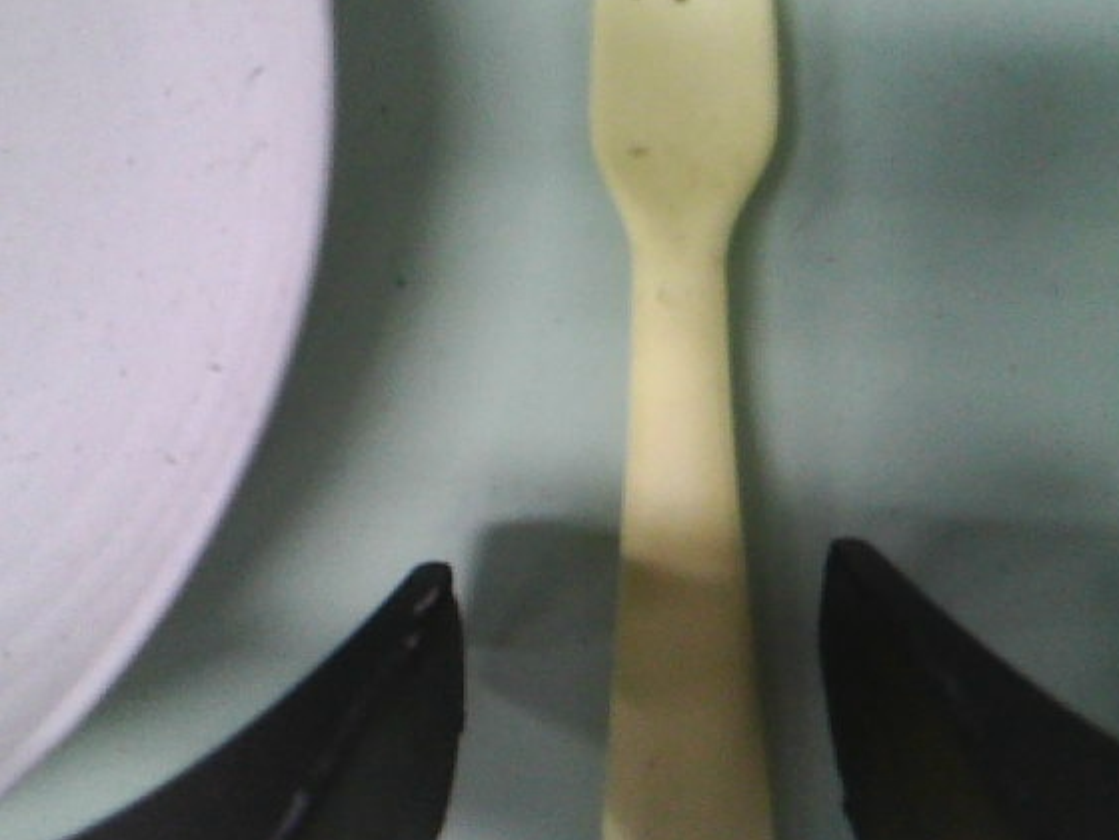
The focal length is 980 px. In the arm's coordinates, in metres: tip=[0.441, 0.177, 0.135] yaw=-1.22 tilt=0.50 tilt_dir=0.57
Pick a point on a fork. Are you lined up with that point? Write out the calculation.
Fork: pixel (686, 401)
Where the gripper would land: (662, 620)
Gap right in the image ≈ 0.005 m
Gap up in the image ≈ 0.027 m
Image right, in the arm's axes = (cos(yaw), sin(yaw)) = (cos(-1.22), sin(-1.22)) = (0.344, -0.939)
Image up, in the arm's axes = (-sin(yaw), cos(yaw)) = (0.939, 0.344)
Move = gap right × image right + gap up × image up = 0.005 × (0.344, -0.939) + 0.027 × (0.939, 0.344) = (0.027, 0.005) m
New position = tip + move = (0.441, 0.177) + (0.027, 0.005) = (0.468, 0.182) m
Distance to move = √(0.027² + 0.005²) = 0.027 m
Lined up (within 0.02 m)? 0.027 ≥ 0.02, so no
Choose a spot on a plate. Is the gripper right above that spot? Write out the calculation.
Plate: pixel (140, 279)
Where the gripper would land: (662, 620)
Gap right in the image ≈ -0.071 m
Gap up in the image ≈ 0.046 m
Image right, in the arm's axes = (cos(yaw), sin(yaw)) = (cos(-1.22), sin(-1.22)) = (0.344, -0.939)
Image up, in the arm's axes = (-sin(yaw), cos(yaw)) = (0.939, 0.344)
Move = gap right × image right + gap up × image up = -0.071 × (0.344, -0.939) + 0.046 × (0.939, 0.344) = (0.019, 0.082) m
New position = tip + move = (0.441, 0.177) + (0.019, 0.082) = (0.460, 0.259) m
Distance to move = √(0.019² + 0.082²) = 0.084 m
Lined up (within 0.02 m)? 0.084 ≥ 0.02, so no
